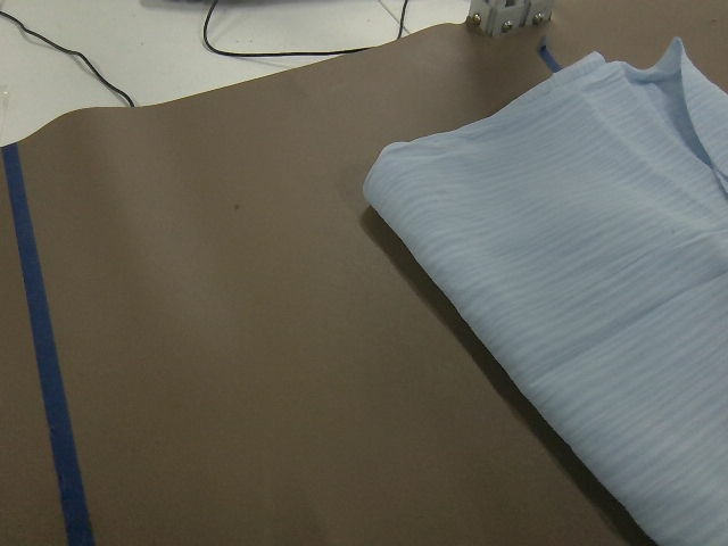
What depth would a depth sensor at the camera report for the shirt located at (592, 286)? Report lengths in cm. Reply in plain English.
From the look of it, the shirt located at (592, 286) is 30.1 cm from the camera.
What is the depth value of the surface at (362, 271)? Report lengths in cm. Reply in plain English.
The distance between the lens and the surface at (362, 271) is 30.9 cm.
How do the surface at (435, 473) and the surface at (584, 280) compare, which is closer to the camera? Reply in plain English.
Of the surface at (584, 280) and the surface at (435, 473), the one nearer the lens is the surface at (435, 473).
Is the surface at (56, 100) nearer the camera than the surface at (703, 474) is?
no
